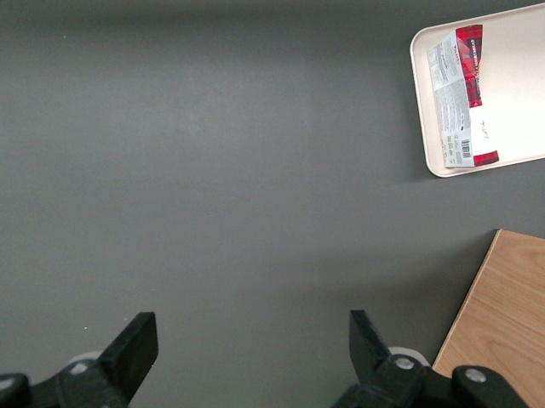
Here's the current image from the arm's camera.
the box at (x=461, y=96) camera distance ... 51.9cm
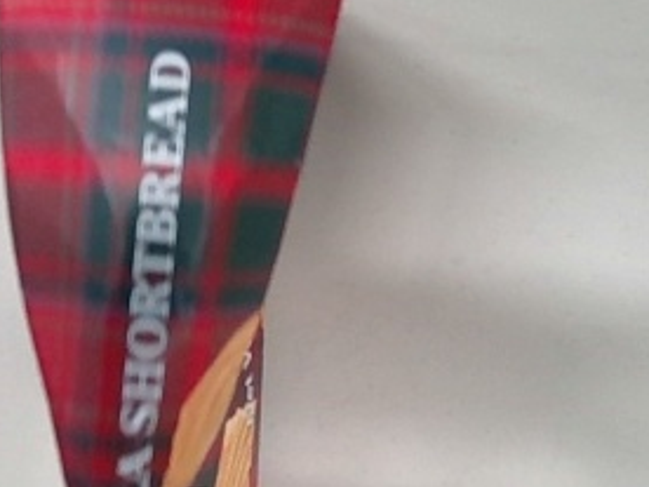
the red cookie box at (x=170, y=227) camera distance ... 10.1cm
